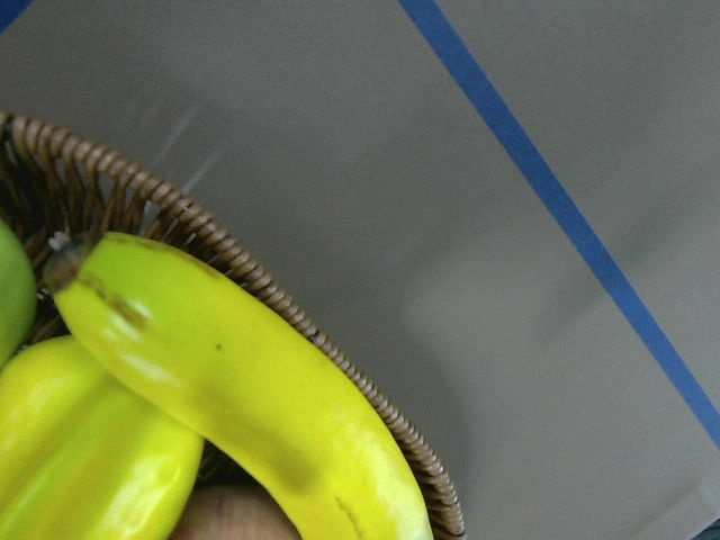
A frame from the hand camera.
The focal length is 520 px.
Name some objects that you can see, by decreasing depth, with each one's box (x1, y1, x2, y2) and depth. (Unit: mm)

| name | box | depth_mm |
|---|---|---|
| brown wicker basket | [0, 111, 466, 539] | 154 |
| yellow banana | [0, 218, 36, 367] | 144 |
| yellow banana | [0, 336, 204, 540] | 135 |
| yellow banana | [46, 233, 432, 540] | 120 |

